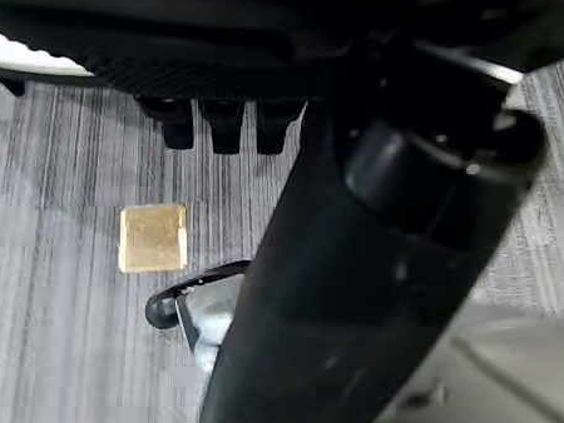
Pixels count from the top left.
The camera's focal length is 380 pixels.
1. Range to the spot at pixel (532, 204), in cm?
71.1 cm
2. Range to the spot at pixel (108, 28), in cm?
4.9 cm
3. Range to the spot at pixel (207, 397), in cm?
10.2 cm
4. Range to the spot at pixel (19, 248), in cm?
65.3 cm
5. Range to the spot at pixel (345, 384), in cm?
6.9 cm
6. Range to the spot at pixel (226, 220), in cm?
67.5 cm
